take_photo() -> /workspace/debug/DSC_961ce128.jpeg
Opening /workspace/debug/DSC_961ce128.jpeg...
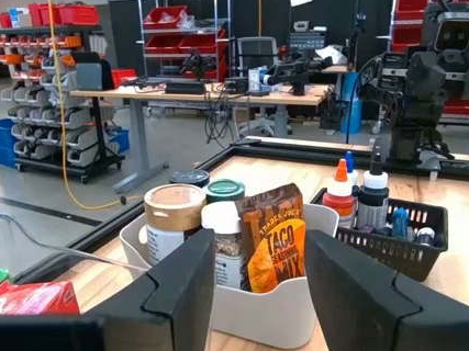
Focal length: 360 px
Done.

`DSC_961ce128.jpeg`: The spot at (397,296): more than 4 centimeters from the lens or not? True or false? True
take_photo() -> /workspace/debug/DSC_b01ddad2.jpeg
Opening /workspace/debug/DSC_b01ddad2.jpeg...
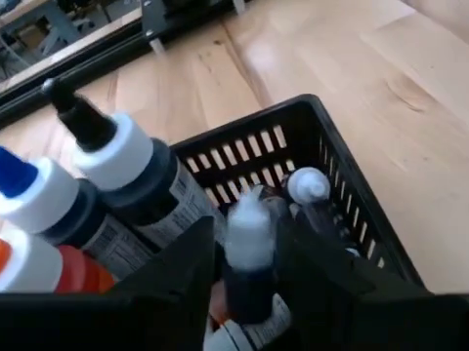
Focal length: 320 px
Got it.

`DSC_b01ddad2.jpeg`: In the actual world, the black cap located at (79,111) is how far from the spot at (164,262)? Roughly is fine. Best guess: 6 centimeters.
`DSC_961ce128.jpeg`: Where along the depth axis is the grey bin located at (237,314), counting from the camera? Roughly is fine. About 30 centimeters from the camera.
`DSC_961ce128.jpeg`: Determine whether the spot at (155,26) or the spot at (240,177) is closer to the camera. The spot at (240,177), by the look of it.
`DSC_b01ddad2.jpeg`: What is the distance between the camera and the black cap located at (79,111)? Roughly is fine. 10 centimeters from the camera.
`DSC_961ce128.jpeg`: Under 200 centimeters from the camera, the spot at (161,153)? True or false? False
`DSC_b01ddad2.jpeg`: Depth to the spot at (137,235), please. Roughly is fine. I'd estimate 14 centimeters.
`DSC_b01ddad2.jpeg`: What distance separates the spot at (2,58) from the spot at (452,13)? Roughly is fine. It's about 366 centimeters.
